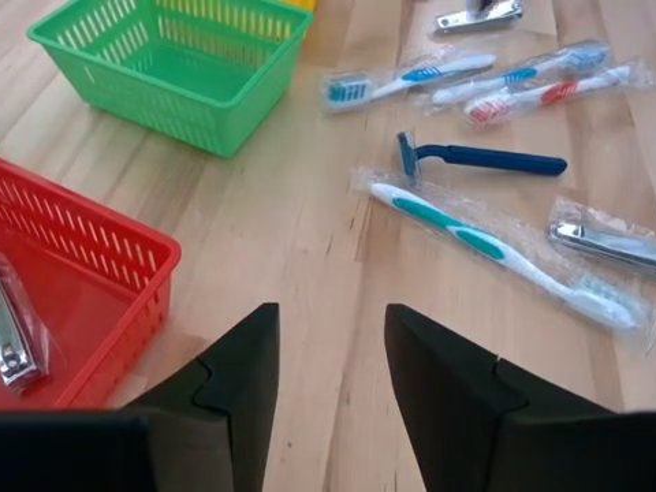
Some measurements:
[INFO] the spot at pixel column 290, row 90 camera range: 13.4 inches
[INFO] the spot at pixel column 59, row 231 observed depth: 8.6 inches
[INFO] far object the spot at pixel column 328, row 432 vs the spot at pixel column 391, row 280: The spot at pixel column 391, row 280
